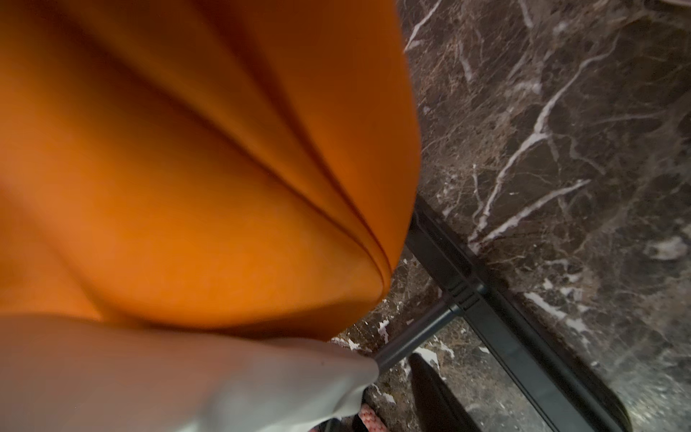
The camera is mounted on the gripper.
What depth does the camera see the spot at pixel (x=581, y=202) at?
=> about 5.7 in
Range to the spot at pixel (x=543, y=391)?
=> about 5.7 in
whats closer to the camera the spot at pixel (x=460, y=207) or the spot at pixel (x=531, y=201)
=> the spot at pixel (x=531, y=201)
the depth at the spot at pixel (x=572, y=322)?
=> about 5.9 in
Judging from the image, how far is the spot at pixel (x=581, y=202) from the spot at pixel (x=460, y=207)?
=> about 2.7 in
